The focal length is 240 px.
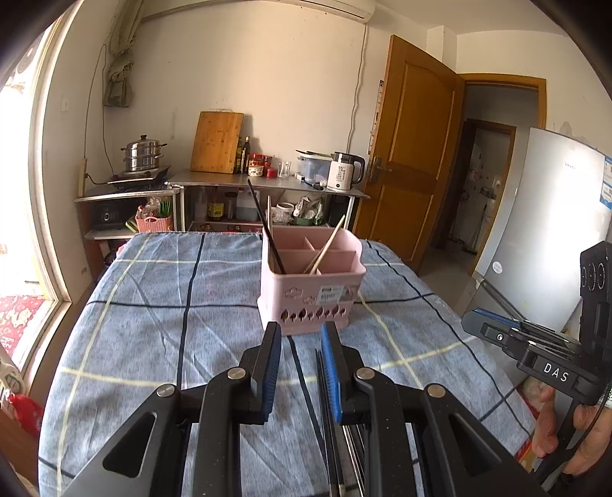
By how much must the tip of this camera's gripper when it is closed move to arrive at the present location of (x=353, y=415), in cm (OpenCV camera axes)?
(1.7, 1.5, -6.4)

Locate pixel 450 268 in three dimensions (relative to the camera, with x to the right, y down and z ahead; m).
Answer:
(1.855, 0.010, 2.550)

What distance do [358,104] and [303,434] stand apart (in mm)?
1974

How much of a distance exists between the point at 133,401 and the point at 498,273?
4.046 ft

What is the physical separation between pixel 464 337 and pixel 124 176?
1.632 meters

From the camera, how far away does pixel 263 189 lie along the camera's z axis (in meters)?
1.616

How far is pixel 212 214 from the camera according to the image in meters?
1.521

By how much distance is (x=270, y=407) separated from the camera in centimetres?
7.5

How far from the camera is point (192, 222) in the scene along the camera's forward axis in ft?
4.834

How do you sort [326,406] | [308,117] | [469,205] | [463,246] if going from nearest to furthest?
1. [326,406]
2. [308,117]
3. [469,205]
4. [463,246]

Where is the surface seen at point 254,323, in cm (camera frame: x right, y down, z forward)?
(-7.8, 9.0, 36.6)

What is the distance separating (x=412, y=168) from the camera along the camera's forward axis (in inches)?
58.45

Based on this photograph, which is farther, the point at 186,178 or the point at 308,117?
the point at 308,117

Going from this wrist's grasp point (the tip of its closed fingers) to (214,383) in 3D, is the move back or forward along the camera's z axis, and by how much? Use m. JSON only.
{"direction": "back", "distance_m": 0.057}

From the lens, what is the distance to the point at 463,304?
1872 millimetres

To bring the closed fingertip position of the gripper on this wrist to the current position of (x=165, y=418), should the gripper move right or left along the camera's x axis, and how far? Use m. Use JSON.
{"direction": "left", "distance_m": 0.044}

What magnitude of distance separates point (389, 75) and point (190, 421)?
5.810 feet

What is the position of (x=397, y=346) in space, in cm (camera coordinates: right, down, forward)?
(16.0, 13.4, 36.4)

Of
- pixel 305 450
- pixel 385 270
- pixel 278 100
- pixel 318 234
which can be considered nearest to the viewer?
pixel 305 450

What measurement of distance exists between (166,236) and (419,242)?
6.274 feet

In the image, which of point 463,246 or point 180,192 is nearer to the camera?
point 180,192

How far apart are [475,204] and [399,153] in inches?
102.49

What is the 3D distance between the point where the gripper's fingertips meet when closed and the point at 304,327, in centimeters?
24.5

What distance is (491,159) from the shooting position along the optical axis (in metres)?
2.497

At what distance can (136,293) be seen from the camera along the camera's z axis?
35.8cm

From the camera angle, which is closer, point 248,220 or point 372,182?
point 372,182

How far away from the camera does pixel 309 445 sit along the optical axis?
209mm
